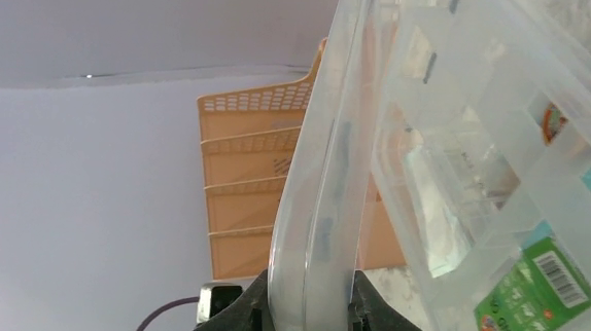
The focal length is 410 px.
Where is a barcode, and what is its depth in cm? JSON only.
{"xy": [552, 267], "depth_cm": 15.4}
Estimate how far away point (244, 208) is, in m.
0.775
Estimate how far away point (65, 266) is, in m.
0.759
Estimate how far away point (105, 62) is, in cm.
75.4
